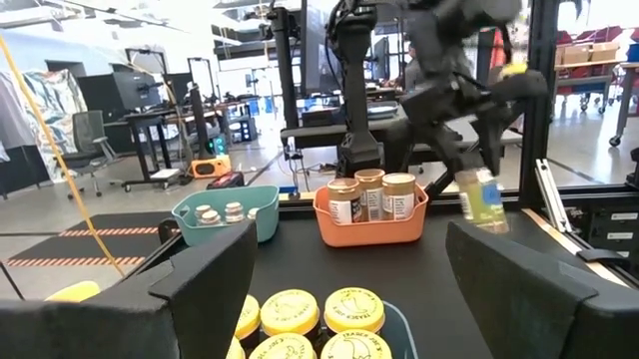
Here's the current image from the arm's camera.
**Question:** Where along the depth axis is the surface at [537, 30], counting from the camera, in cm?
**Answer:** 56.8 centimeters

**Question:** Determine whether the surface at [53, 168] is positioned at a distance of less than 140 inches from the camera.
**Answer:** No

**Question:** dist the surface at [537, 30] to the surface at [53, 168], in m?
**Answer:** 5.962 meters

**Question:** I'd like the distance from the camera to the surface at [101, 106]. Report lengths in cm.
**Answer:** 431.0 centimeters

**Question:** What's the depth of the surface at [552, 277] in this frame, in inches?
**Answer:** 2.6 inches

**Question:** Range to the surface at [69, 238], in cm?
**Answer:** 286.3 centimeters

